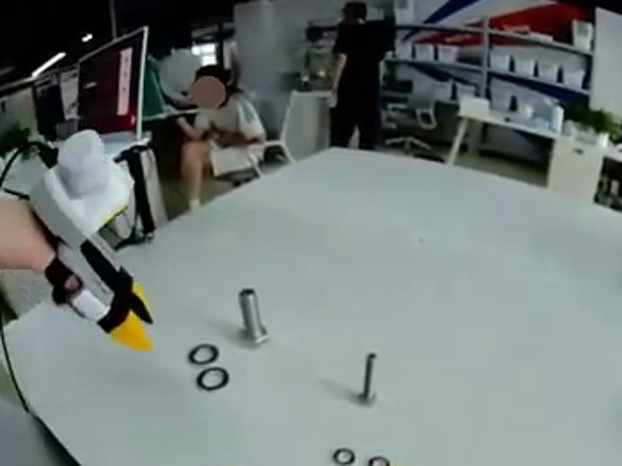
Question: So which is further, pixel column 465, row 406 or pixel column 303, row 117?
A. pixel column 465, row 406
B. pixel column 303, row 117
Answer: B

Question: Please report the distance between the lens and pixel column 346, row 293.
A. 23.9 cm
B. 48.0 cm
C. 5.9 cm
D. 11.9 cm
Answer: B

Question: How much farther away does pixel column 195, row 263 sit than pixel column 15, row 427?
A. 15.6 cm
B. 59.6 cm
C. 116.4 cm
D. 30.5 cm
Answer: D

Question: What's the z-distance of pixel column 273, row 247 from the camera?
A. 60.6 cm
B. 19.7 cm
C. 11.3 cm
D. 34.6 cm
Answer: A

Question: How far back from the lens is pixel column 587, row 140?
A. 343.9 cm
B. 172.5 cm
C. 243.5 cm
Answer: C

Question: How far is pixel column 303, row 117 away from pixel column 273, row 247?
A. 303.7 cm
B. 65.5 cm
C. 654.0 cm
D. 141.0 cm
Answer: A

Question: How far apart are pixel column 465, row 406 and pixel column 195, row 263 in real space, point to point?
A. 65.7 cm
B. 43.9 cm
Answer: B

